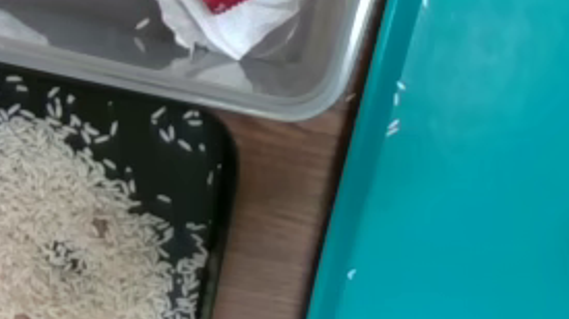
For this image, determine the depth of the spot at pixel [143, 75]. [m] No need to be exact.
The spot at pixel [143, 75] sits about 0.24m away.
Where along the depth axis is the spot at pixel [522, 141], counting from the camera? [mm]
It's roughly 319mm from the lens.
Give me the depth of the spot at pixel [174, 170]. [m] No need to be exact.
0.33m.
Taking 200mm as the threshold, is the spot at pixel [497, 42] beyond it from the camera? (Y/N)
Y
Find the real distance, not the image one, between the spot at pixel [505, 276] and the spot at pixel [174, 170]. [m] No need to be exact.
0.17m or so.
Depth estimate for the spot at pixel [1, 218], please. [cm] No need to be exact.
The spot at pixel [1, 218] sits about 33cm away.
